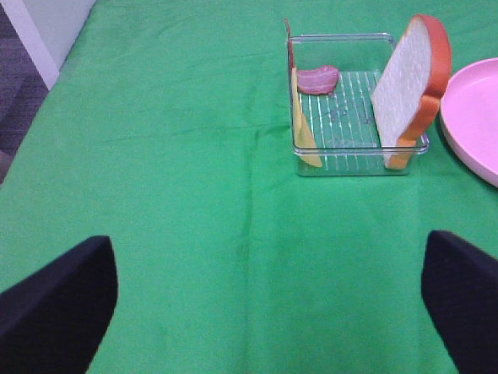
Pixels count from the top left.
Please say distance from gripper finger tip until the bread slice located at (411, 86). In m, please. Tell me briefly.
0.322 m.
